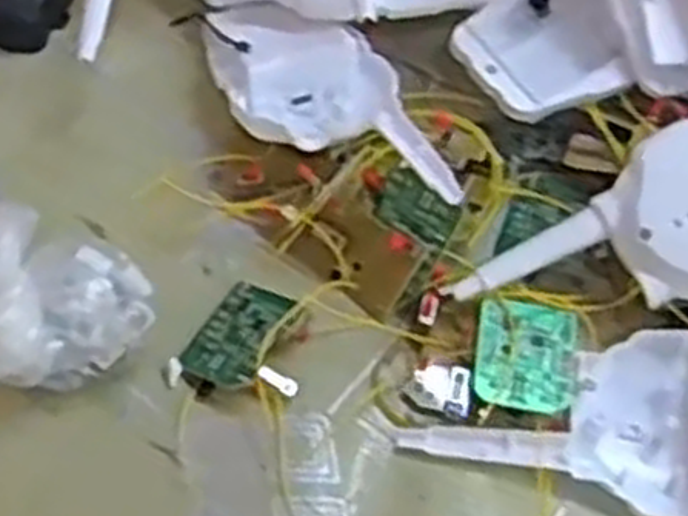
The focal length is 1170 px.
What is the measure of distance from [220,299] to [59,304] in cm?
6.7

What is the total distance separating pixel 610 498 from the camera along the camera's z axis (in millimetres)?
409

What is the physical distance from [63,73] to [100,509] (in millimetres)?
194

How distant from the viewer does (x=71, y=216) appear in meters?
0.459

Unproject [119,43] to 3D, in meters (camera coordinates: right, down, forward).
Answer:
(-0.098, -0.093, 0.503)

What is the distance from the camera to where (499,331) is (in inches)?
16.73

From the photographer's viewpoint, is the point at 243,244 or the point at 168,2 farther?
the point at 168,2

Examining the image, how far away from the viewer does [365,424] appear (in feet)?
1.369

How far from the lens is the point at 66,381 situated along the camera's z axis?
41.1 cm

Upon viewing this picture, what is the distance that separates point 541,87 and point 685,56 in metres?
0.055

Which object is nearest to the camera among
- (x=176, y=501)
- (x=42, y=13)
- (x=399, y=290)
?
(x=176, y=501)

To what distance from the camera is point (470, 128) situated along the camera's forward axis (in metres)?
0.459

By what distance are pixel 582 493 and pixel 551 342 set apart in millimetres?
52

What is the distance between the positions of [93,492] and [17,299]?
71 millimetres

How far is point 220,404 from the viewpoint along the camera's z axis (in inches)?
16.44

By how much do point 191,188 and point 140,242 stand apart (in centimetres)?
3.0

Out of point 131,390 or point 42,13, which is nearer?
point 131,390

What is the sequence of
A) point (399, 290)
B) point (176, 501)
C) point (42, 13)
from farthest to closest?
point (42, 13), point (399, 290), point (176, 501)

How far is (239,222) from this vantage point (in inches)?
18.00

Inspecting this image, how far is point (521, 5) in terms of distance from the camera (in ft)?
1.577

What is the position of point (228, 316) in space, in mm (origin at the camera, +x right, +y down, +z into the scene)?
(-43, 22, 435)

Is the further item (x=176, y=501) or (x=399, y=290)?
(x=399, y=290)

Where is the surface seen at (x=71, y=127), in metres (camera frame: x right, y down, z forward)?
(-0.113, -0.054, 0.481)
